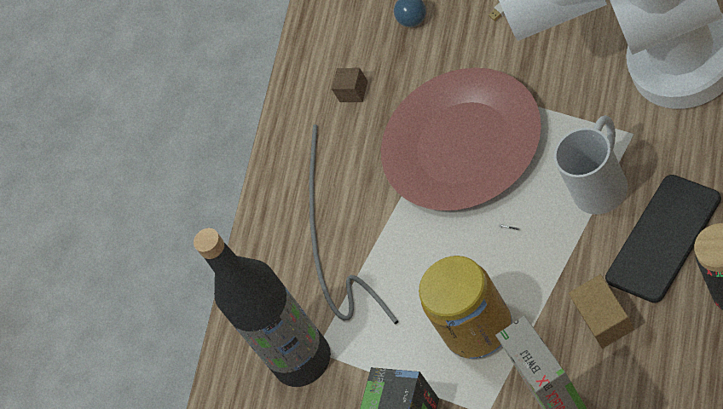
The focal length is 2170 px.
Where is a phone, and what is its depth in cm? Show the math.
Pixel: (662, 238)
Endpoints: (630, 293), (695, 183)
Size in pixels = sqrt((695 - 630)^2 + (293 - 183)^2) = 128 px
Physical size ≈ 15.9 cm
Distance from the camera = focal length * physical size / size in pixels = 2170 * 15.9 / 128 = 269.6 cm
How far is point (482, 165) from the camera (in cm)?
269.9
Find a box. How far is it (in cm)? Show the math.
Pixel: (539, 367)
Endpoints: (525, 380), (556, 360)
Size in pixels = sqrt((556 - 525)^2 + (380 - 360)^2) = 37 px
Physical size ≈ 4.0 cm
Distance from the camera = focal length * physical size / size in pixels = 2170 * 4.0 / 37 = 234.6 cm
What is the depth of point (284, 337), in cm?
253.7
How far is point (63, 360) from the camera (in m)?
3.890
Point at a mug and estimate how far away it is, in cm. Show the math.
Pixel: (592, 168)
Endpoints: (577, 129), (615, 207)
Size in pixels = sqrt((615 - 577)^2 + (207 - 129)^2) = 87 px
Physical size ≈ 10.6 cm
Distance from the camera = focal length * physical size / size in pixels = 2170 * 10.6 / 87 = 264.4 cm
